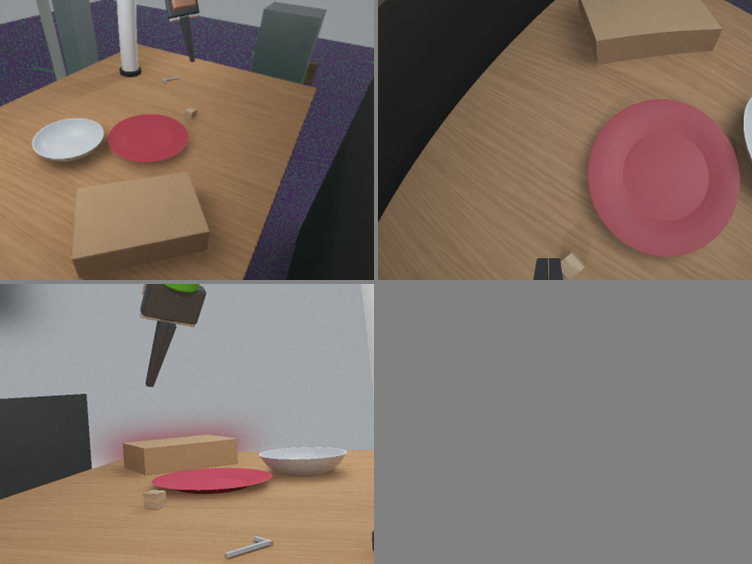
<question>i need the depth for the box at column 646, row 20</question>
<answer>0.369 metres</answer>
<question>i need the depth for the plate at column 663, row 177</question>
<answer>0.327 metres</answer>
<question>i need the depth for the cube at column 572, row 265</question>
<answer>0.279 metres</answer>
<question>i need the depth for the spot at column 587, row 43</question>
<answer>0.445 metres</answer>
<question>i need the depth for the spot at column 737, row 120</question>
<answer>0.344 metres</answer>
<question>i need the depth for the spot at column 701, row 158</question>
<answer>0.328 metres</answer>
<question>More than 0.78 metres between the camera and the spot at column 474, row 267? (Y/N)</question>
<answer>N</answer>
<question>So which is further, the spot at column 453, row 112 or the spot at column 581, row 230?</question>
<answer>the spot at column 453, row 112</answer>
